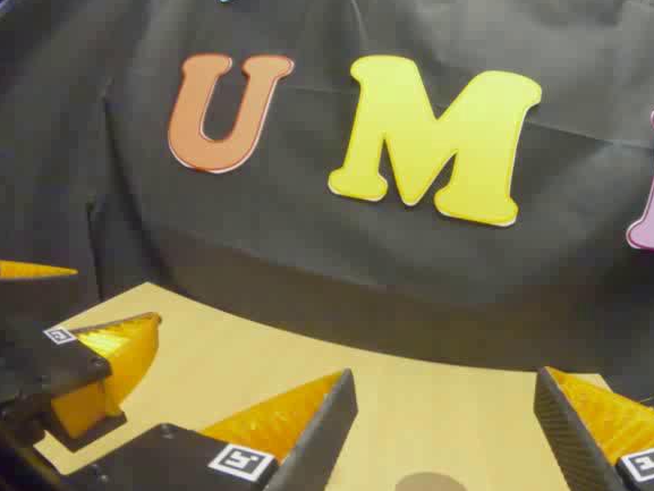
Less than 300 millimetres from the camera: is that where the surface at (421, 341) is? True or false?

False.

Not the pixel distance, the real one: how far is the surface at (261, 129) from the surface at (516, 89)?

I'd say 531 millimetres.

Report the depth value at the surface at (280, 310).

Estimated at 799 millimetres.

What is the distance between the camera and the surface at (187, 329)?

I'd estimate 723 millimetres.

Q: distance between the surface at (379, 206) and the surface at (421, 341)?

Looks like 327 millimetres.

Okay, the surface at (261, 129) versus the surface at (516, 89): which one's closer to the camera?

The surface at (516, 89) is in front.

Report the depth value at the surface at (526, 291).

The surface at (526, 291) sits about 605 millimetres away.

